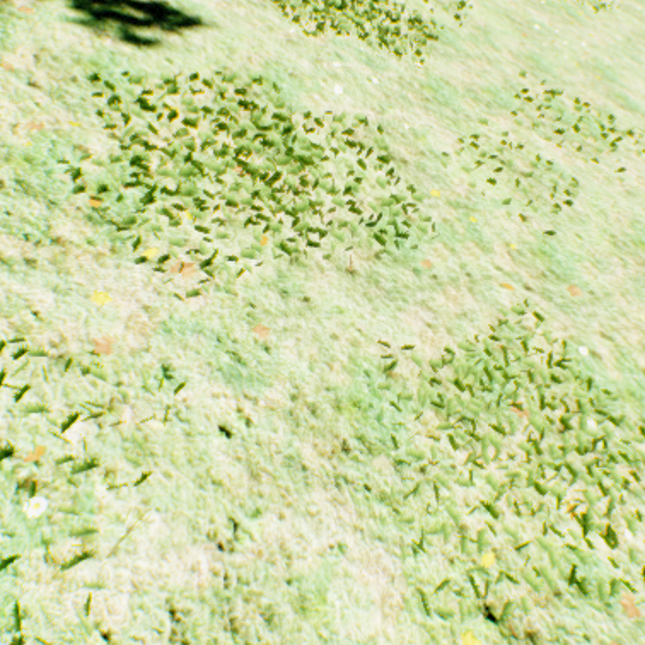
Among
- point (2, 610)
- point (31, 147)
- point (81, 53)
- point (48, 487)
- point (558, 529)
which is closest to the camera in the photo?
point (2, 610)

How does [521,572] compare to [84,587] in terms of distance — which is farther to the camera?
[521,572]

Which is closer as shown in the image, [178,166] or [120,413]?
[120,413]

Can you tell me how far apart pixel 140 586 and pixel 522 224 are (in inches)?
155

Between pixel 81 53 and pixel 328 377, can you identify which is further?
pixel 81 53

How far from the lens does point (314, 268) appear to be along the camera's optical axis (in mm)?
3760

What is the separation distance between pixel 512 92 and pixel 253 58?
10.6 ft

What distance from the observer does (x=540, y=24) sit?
786 centimetres

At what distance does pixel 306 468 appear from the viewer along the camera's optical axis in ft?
9.82

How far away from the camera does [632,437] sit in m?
3.68

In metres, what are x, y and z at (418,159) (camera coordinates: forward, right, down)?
(4.84, 0.91, -1.53)

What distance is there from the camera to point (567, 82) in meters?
6.88

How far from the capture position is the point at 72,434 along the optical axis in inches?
110

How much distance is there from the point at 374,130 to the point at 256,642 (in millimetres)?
3998

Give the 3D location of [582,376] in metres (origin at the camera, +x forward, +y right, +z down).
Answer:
(3.91, 1.92, 0.38)

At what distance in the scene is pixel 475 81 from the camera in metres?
6.08

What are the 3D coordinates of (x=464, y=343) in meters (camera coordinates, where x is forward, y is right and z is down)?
(3.69, 0.99, 0.13)

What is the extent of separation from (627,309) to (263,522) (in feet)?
11.5

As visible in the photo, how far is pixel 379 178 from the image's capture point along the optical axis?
14.5ft

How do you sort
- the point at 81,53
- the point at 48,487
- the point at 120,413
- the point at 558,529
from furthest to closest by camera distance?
the point at 81,53 → the point at 558,529 → the point at 120,413 → the point at 48,487

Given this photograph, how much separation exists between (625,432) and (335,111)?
3.47 m

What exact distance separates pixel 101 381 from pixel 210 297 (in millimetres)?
771

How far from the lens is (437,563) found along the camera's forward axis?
291 centimetres
